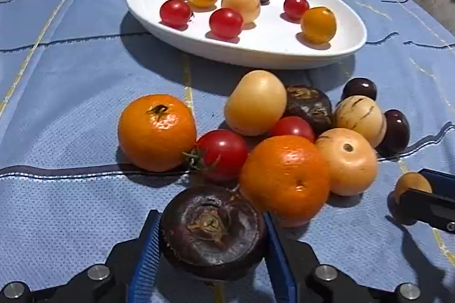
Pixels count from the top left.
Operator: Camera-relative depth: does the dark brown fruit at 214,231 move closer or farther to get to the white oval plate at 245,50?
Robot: farther
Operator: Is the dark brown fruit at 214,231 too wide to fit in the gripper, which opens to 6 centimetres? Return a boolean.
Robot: False
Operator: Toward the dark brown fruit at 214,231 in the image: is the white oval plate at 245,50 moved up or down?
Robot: down
